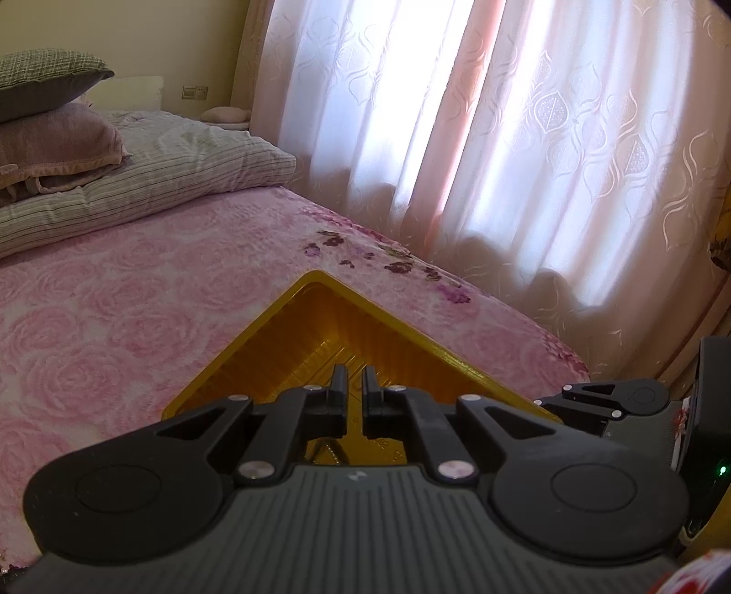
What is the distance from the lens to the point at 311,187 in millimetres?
1556

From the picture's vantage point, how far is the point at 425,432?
74 mm

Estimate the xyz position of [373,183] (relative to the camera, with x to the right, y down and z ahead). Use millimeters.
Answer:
(66, -430, 1357)

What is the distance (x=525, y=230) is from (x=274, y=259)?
33.01 inches

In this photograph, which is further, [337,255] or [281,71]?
[281,71]

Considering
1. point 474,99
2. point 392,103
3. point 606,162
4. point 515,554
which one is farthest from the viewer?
point 392,103

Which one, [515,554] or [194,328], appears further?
[194,328]

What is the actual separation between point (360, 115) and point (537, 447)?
1.462 metres

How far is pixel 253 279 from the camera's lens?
0.523 m

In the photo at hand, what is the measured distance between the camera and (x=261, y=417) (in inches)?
3.34

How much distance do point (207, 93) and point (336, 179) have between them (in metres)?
1.143

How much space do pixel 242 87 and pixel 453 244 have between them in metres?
1.556

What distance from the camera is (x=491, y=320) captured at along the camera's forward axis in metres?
0.543

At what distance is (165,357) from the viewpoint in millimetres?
354

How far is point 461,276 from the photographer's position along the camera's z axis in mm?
1212

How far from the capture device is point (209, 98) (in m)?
1.763

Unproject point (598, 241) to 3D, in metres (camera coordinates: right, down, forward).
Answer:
(0.761, -0.148, 0.869)
